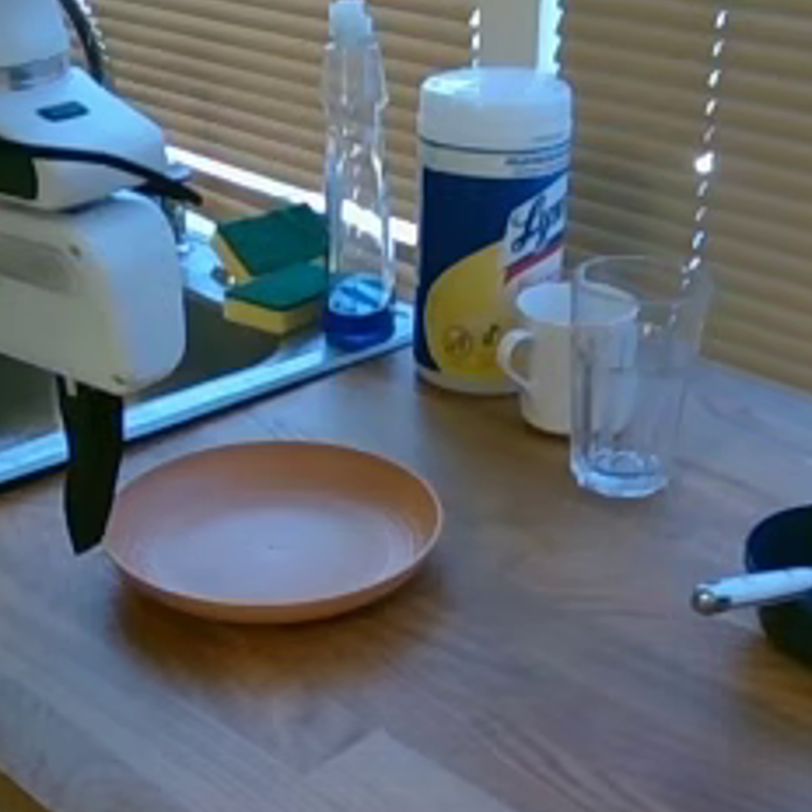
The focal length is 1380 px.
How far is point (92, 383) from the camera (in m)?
0.588
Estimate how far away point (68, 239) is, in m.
0.532
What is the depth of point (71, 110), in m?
0.544
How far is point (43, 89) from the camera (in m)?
0.543
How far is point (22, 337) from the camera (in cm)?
58.7
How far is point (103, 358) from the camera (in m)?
0.561
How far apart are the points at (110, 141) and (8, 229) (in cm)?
5.7
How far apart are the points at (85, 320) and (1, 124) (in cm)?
8.0
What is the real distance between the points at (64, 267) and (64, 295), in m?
0.011
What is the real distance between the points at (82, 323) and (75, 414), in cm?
5.2
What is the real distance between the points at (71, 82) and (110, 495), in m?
0.181
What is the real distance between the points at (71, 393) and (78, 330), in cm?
3.9
